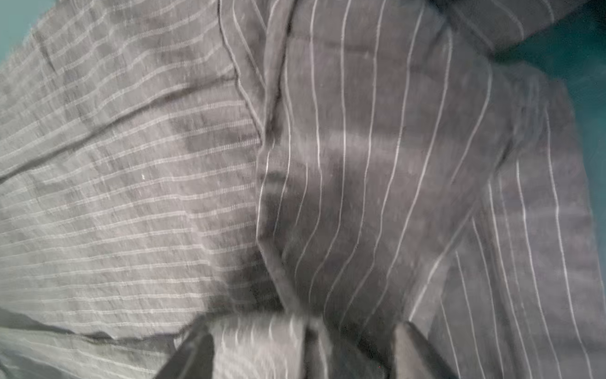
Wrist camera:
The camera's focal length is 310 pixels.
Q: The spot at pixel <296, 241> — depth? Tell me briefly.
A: About 18.0 cm from the camera.
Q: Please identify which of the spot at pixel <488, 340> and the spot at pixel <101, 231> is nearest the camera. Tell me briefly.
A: Pretty sure it's the spot at pixel <488, 340>.
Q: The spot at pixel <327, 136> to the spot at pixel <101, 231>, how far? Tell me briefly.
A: Straight line: 21.5 cm.
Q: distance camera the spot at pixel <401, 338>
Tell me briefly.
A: Depth: 8.7 cm.
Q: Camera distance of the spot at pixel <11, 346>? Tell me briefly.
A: It's 38.1 cm away.
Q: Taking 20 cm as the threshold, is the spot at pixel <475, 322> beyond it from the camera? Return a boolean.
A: False
